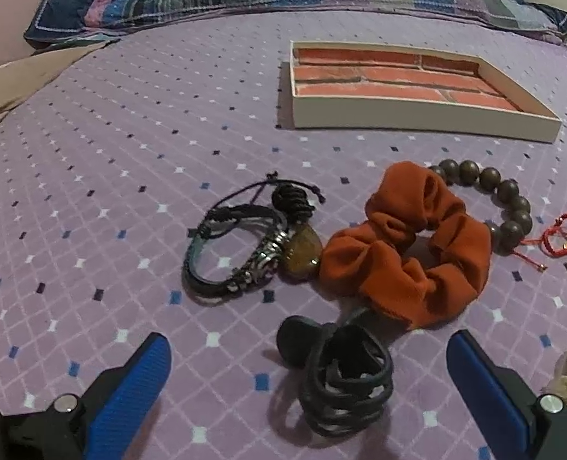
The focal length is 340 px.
Is the point at (x=316, y=309) nearer to the camera than the point at (x=341, y=184), or the other way round?
Options: the point at (x=341, y=184) | the point at (x=316, y=309)

the point at (x=316, y=309)

Is the point at (x=213, y=252) nearer to the camera than the point at (x=106, y=407), or the other way round?
Options: the point at (x=106, y=407) | the point at (x=213, y=252)

the point at (x=106, y=407)

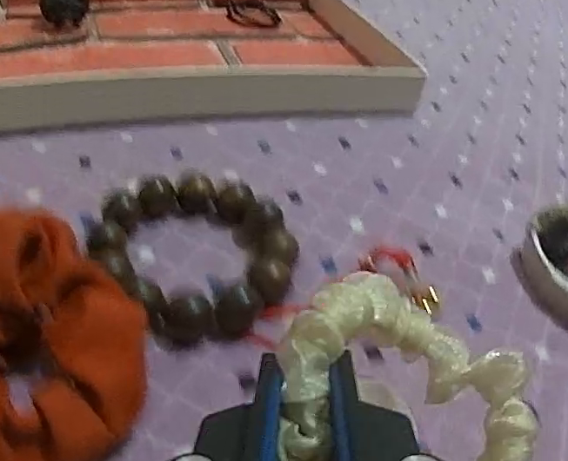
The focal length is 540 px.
Is the point at (x=419, y=459) nearer to the camera than the point at (x=365, y=23), or the other way round?
Options: the point at (x=365, y=23) | the point at (x=419, y=459)

the point at (x=419, y=459)

Is the point at (x=381, y=108) nearer to the camera than the point at (x=339, y=315), or the other way round?
Options: the point at (x=339, y=315) | the point at (x=381, y=108)

the point at (x=339, y=315)

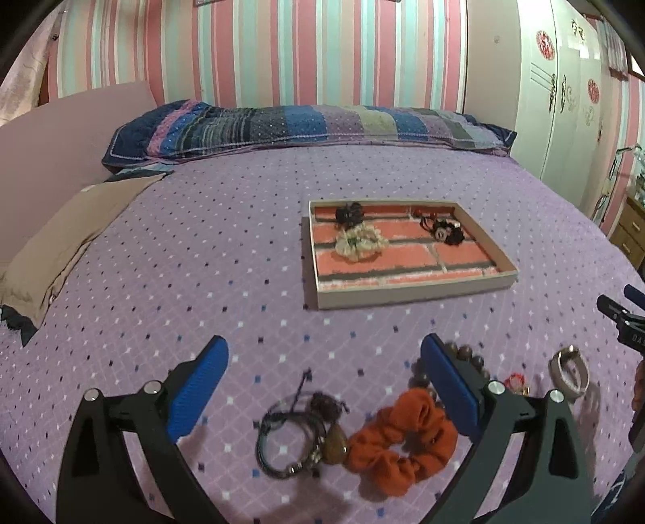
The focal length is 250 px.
Is the point at (x=383, y=330) nearer to the camera than the point at (x=217, y=458), or the other way round?
Options: the point at (x=217, y=458) | the point at (x=383, y=330)

the point at (x=217, y=458)

Is the point at (x=426, y=134) nearer to the camera than the point at (x=174, y=339), or the other way round?
Options: the point at (x=426, y=134) | the point at (x=174, y=339)

the point at (x=174, y=339)

